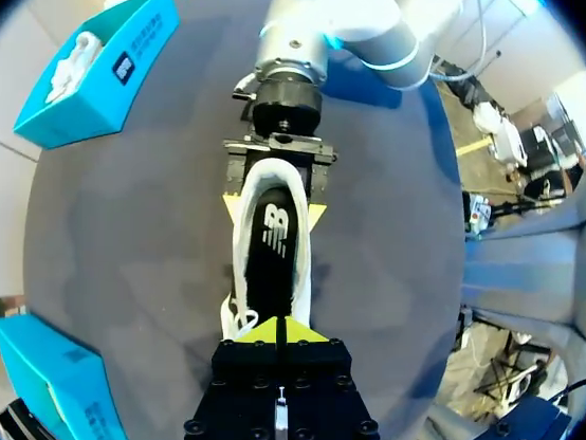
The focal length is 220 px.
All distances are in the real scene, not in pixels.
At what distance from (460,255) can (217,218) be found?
0.414m

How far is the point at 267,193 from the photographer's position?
261 mm

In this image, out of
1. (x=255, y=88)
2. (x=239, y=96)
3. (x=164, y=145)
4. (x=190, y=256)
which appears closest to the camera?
(x=239, y=96)

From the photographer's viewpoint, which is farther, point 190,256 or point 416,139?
point 416,139

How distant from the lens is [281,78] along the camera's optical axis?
18.7 cm

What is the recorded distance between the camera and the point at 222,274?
27.9 cm

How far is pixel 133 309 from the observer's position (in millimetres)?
254

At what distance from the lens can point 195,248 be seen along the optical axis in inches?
11.04

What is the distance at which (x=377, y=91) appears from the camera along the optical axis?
0.354 metres

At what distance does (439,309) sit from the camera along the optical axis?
300 mm

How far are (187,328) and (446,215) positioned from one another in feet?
1.490

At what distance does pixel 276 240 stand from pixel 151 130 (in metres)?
0.284

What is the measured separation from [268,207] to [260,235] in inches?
1.31

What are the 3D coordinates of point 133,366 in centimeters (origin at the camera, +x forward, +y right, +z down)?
(23.6, -25.9, 23.7)

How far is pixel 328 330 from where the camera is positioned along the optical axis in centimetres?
28.0

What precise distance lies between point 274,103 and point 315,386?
20.0cm

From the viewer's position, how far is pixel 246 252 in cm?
24.5

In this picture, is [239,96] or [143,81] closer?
[239,96]

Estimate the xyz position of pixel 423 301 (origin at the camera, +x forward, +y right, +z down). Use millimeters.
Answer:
(299, 213, 128)

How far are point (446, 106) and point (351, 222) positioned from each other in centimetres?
186.3

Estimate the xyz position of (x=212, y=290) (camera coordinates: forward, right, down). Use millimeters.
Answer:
(274, -108, 93)

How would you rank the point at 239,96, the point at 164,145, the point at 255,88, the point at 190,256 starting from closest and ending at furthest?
the point at 239,96 < the point at 190,256 < the point at 164,145 < the point at 255,88

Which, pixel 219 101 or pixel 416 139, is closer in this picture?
pixel 219 101
